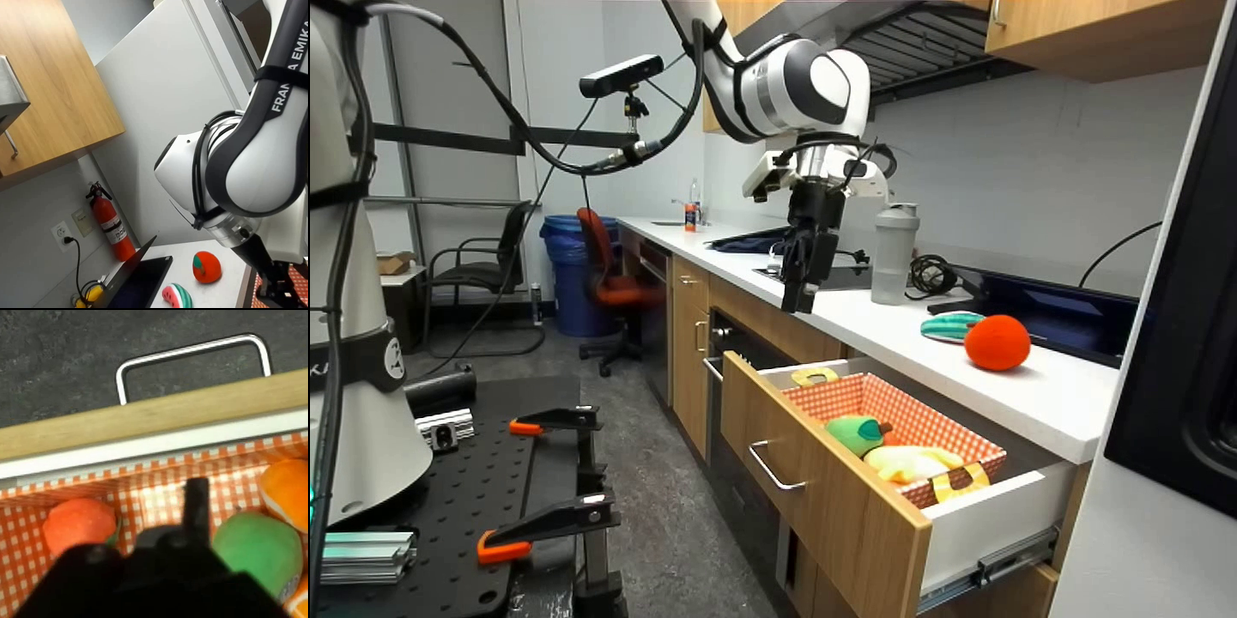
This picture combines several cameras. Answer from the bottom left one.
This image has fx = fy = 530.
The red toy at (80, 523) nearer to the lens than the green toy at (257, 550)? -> no
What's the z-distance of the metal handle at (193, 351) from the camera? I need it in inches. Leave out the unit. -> 13.8
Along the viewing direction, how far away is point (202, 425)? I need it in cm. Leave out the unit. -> 29.5
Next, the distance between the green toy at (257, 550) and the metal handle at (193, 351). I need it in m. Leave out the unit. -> 0.136
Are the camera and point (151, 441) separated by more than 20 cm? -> yes
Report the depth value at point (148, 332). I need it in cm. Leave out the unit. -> 118.4
